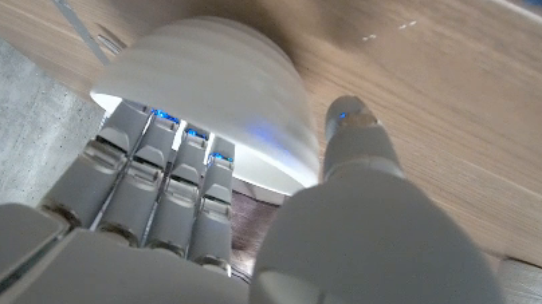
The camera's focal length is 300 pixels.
<question>Tell me the distance from the viewpoint to pixel 537,126. A rough figure will do. Spell it out.</question>
<answer>seventeen centimetres</answer>
<question>What's the as-the-crow-flies distance from pixel 197,71 to pixel 22,51? A rough figure will do. Spell it out.</question>
<answer>fifty-four centimetres</answer>
<question>Between pixel 369,46 and the bowl at 207,90, what's the distance? A rough figure will do. Spell it out.</question>
<answer>eight centimetres</answer>
<question>Need the farther of pixel 22,51 and the bowl at 207,90 from the camera.</question>
<answer>pixel 22,51</answer>
